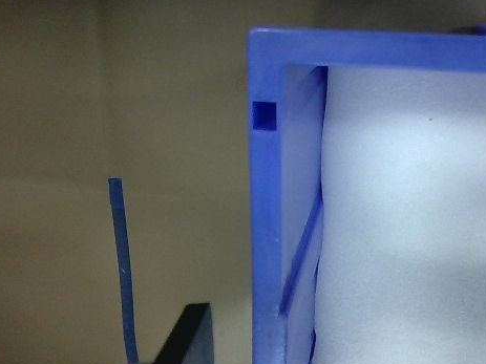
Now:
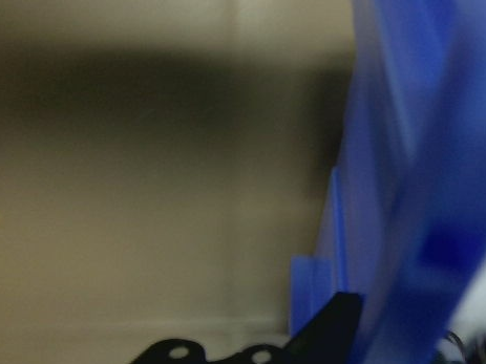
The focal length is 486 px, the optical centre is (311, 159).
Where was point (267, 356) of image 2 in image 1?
on the gripper
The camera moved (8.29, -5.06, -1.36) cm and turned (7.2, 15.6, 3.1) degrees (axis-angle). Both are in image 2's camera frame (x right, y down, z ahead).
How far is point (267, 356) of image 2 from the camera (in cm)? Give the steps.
Same point in image 1: it moves with the camera, so can't triangulate
Estimated depth ≈ 11.2 cm
